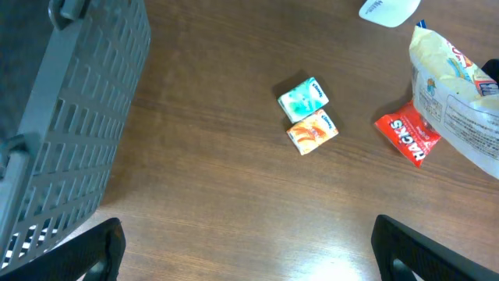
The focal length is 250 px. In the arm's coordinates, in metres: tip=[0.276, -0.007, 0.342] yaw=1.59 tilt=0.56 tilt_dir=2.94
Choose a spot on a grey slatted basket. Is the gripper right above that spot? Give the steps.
Grey slatted basket: pixel (70, 123)
Going straight down, the gripper lands at: (221, 177)
Offset right in the picture ≈ -0.141 m
Offset up in the picture ≈ 0.059 m
Picture right, in the arm's axes = (cos(yaw), sin(yaw)) = (cos(1.59), sin(1.59)) = (-0.019, 1.000)
Picture up, in the arm's axes = (-sin(yaw), cos(yaw)) = (-1.000, -0.019)
Move = offset right · picture right + offset up · picture up = -0.141 · (-0.019, 1.000) + 0.059 · (-1.000, -0.019) = (-0.056, -0.142) m
Goal = tip + move = (0.276, -0.007) + (-0.056, -0.142) = (0.220, -0.149) m
Distance to move = √((-0.056)² + (-0.142)²) = 0.153 m
Lined up (within 0.02 m)? 0.153 ≥ 0.02, so no
